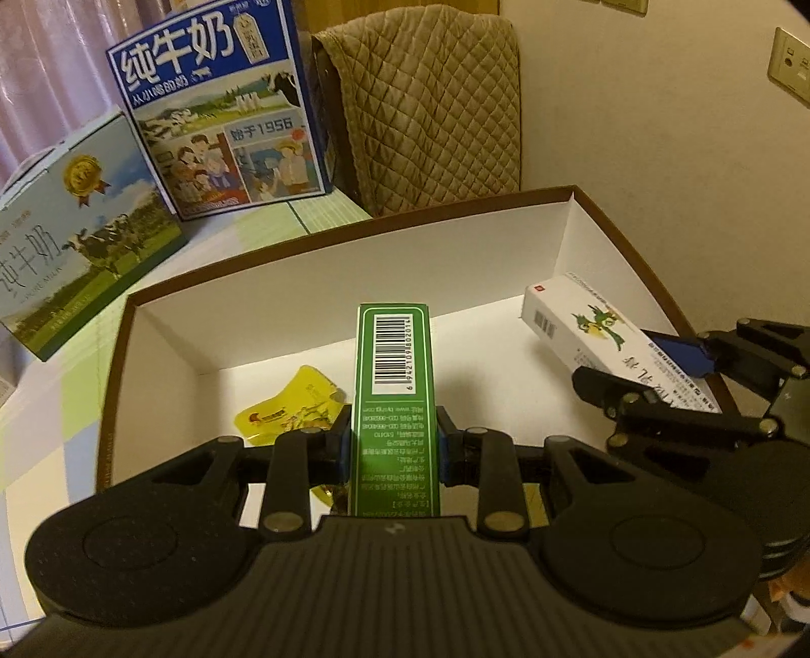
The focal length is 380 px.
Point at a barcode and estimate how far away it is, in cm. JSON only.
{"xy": [392, 348], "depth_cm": 14.4}
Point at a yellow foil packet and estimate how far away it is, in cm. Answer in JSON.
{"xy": [310, 401], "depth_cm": 28.1}
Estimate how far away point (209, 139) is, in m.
0.37
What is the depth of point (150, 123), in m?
0.33
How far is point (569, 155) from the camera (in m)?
0.65
